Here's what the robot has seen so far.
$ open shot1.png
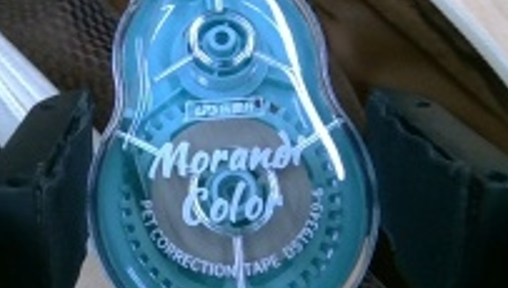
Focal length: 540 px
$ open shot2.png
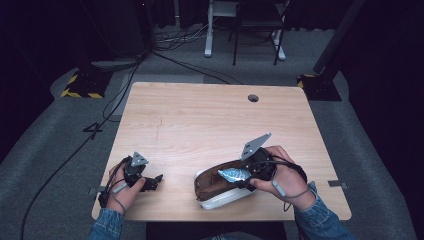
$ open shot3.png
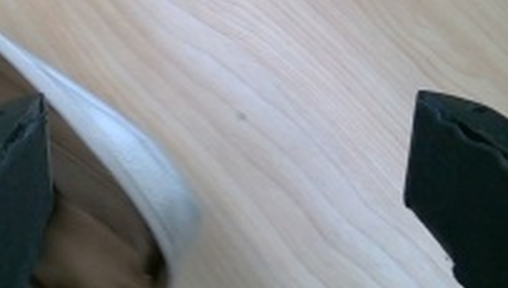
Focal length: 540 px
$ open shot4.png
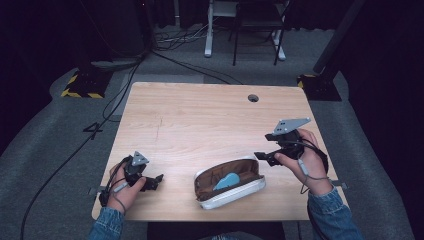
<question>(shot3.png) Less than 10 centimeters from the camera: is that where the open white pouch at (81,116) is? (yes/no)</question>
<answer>no</answer>
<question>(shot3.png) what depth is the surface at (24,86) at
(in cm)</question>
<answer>15.8 centimeters</answer>
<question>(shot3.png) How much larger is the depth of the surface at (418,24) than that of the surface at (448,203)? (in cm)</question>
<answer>22.1 centimeters</answer>
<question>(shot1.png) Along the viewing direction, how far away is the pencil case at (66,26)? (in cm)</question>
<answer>16.4 centimeters</answer>
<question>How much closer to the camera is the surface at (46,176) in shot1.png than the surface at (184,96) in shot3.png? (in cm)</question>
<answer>20.3 centimeters</answer>
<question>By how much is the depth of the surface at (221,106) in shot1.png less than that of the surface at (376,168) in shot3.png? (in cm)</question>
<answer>18.6 centimeters</answer>
